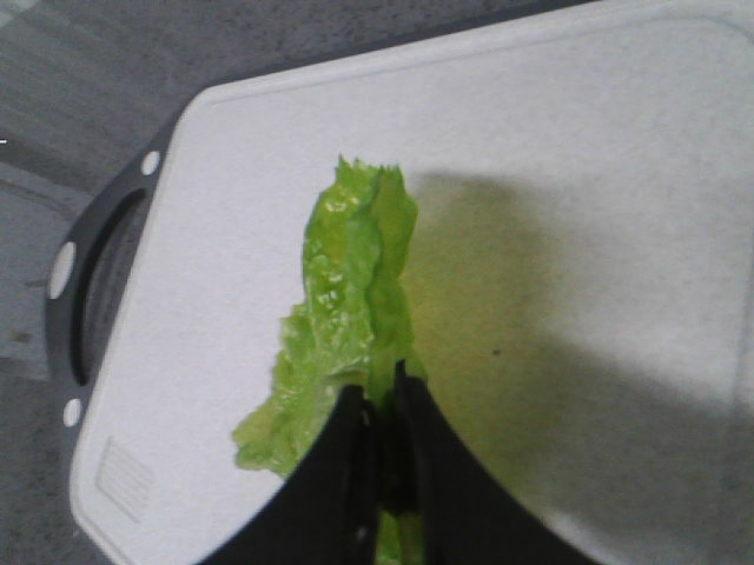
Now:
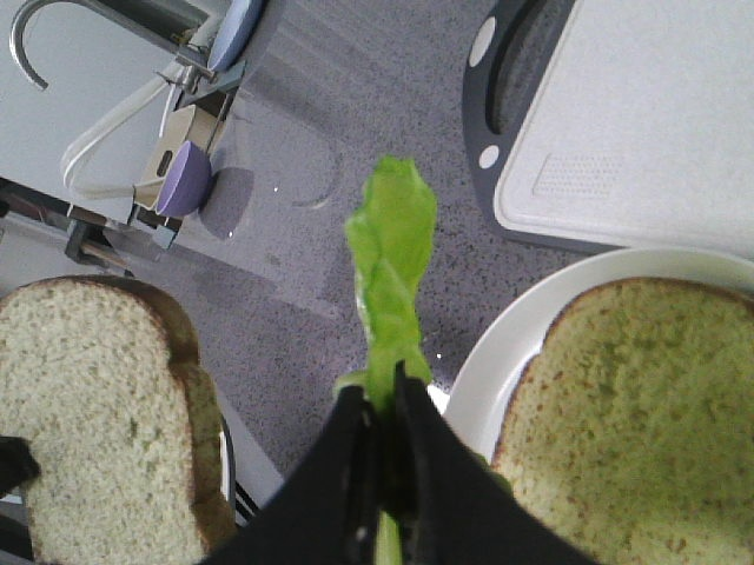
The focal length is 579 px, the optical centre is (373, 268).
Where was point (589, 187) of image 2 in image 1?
[132, 498]
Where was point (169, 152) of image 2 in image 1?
out of view
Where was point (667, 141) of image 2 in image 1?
[184, 468]
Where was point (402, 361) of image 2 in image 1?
moved
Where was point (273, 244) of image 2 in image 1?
out of view
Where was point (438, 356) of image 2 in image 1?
out of view
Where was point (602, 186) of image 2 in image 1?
[140, 503]
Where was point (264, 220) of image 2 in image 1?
out of view
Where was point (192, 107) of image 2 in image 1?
out of view
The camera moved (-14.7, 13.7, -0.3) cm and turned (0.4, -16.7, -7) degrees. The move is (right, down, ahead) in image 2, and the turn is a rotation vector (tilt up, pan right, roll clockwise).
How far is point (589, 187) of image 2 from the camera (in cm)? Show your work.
Same point in image 1: (132, 498)
Lens distortion: small
Corrected for the turn = (132, 498) rotated by (-0.4, 16.7, 7) degrees = (289, 466)
Shift in x = 289 - 589 = -300 px
Pixels from centre = 289 - 373 = -84 px
Depth = (focal length * move right - pixels from centre * move ahead) / shift = (579 * (-14.7) - (-84) * (-0.3)) / (-300) = (-8511.3 - 25.2) / (-300) = -8536.5 / (-300) = 28.5 cm
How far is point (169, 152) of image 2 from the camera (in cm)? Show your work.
Same point in image 1: out of view, so can't triangulate
Depth ≈ 127.4 cm
